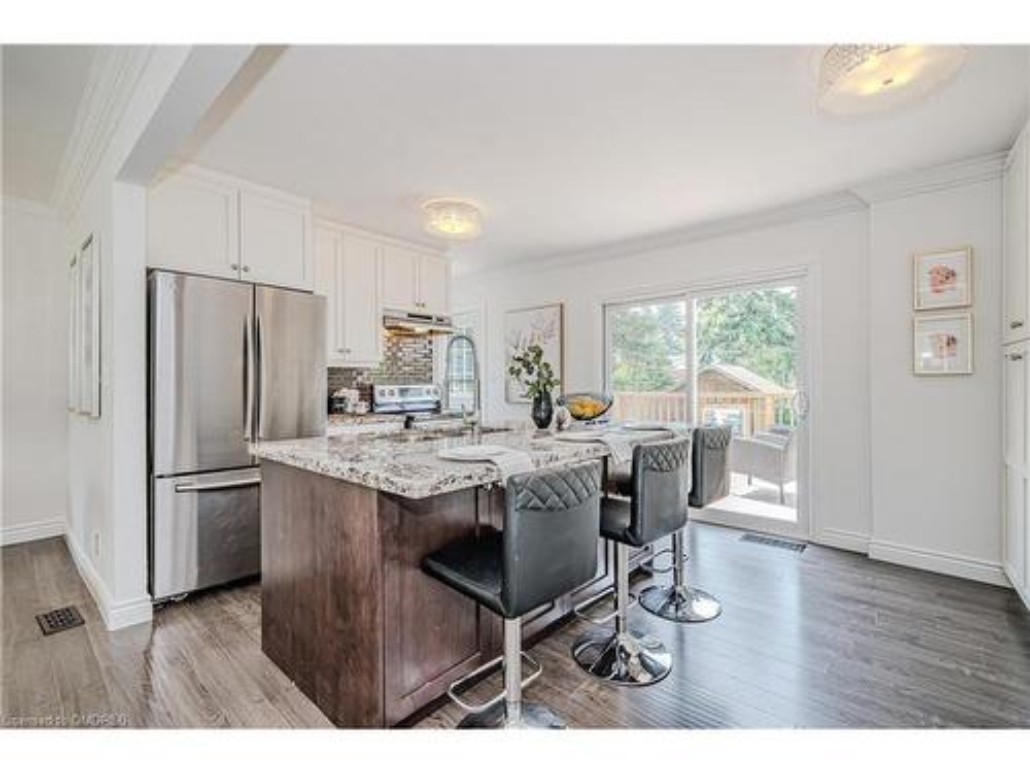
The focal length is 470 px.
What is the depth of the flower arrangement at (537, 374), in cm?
252.1
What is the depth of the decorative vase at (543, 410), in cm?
258.2
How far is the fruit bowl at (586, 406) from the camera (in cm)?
283.8
